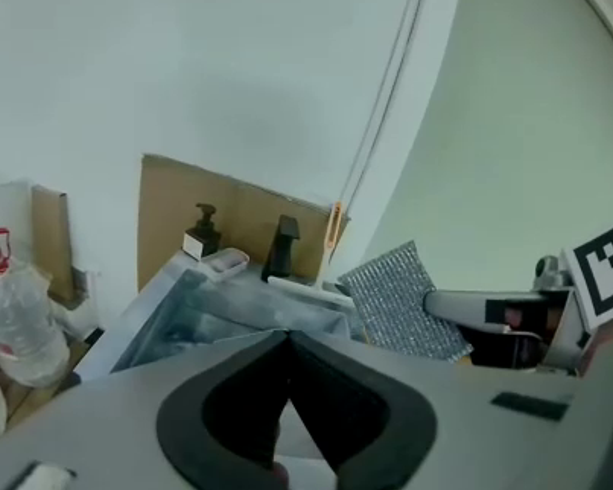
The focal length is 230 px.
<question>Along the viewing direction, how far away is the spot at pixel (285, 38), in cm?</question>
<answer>43.5 centimeters</answer>
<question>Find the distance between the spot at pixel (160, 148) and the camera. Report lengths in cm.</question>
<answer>53.1 centimeters</answer>
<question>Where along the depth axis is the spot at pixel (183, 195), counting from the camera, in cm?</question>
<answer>58.0 centimeters</answer>
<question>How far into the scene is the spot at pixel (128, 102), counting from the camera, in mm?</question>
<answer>464 millimeters</answer>
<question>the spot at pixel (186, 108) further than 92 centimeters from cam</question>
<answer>no</answer>
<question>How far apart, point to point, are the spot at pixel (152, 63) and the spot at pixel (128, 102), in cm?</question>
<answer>13.5 centimeters</answer>
